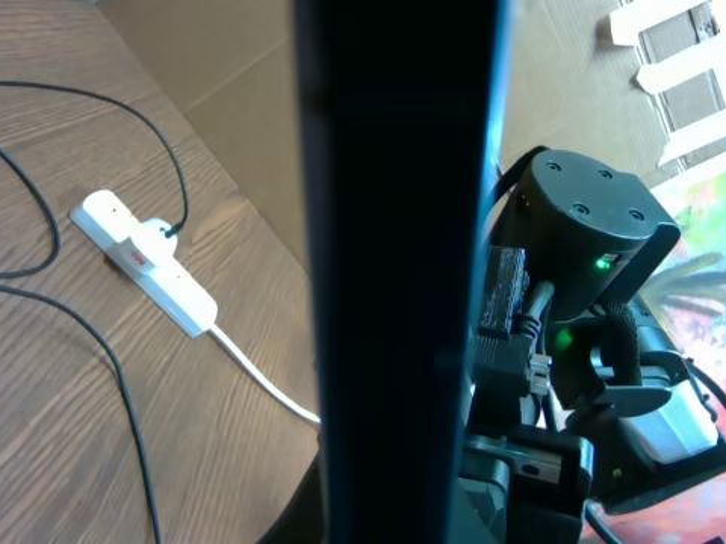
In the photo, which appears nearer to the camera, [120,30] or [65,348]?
[65,348]

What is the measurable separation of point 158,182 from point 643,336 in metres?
0.68

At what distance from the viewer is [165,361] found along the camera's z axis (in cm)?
57.9

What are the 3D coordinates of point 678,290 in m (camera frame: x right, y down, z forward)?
(0.689, 0.041, 1.035)

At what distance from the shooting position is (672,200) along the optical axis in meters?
0.94

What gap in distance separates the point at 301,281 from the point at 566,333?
0.78 m

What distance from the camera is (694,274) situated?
1013 mm

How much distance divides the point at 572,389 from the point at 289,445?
53.1 centimetres

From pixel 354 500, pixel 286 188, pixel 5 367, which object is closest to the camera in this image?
pixel 354 500

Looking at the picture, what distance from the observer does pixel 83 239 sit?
0.56 m

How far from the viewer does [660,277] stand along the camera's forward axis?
1.02 m

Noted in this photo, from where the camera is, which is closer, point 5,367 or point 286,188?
point 5,367

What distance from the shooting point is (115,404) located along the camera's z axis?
0.49 m

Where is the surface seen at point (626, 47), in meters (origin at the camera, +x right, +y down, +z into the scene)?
(0.453, -0.385, 0.815)

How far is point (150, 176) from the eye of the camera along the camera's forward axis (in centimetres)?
72.7

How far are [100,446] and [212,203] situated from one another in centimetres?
47.2

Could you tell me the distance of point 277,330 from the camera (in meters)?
0.82
